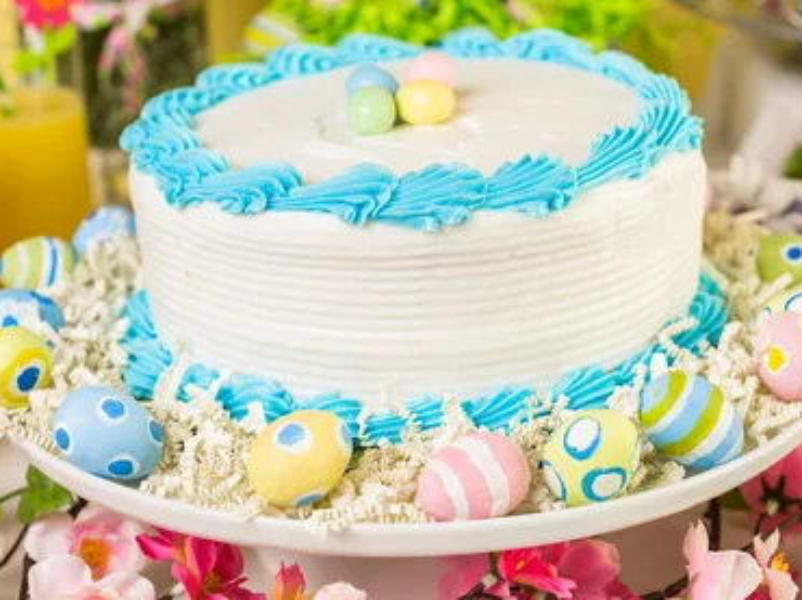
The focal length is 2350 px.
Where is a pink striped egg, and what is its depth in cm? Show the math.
Location: (475, 479)
Edges: (419, 497), (525, 462)
Apparent span = √((525 − 419)² + (497 − 462)²) = 112 px
True span ≈ 3.7 cm
Distance = focal length × true span / apparent span = 2350 × 3.7 / 112 = 77.6 cm
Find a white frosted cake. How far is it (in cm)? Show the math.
Location: (419, 230)
Edges: (141, 243), (701, 213)
Apparent span = √((701 − 141)² + (243 − 213)²) = 561 px
True span ≈ 20.0 cm
Distance = focal length × true span / apparent span = 2350 × 20.0 / 561 = 83.8 cm
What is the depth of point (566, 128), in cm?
88.4
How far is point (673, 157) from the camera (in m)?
0.866
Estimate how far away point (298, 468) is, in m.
0.786
